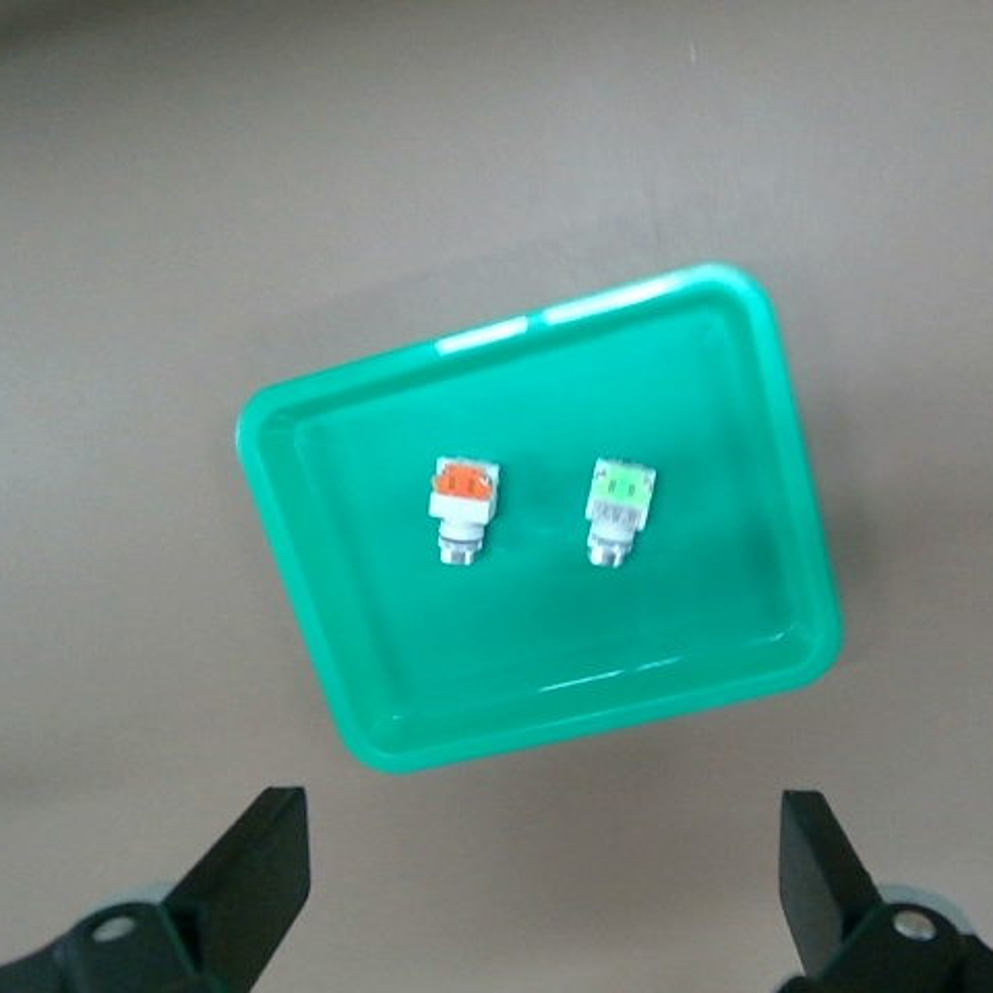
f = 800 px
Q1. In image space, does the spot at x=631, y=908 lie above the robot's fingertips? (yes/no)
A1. No

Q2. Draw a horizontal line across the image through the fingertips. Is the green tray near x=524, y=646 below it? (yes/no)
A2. No

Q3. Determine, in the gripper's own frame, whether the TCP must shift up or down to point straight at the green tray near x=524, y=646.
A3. Down

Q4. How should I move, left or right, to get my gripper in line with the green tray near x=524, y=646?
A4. left

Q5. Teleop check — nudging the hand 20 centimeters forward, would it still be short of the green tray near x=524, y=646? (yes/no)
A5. Yes

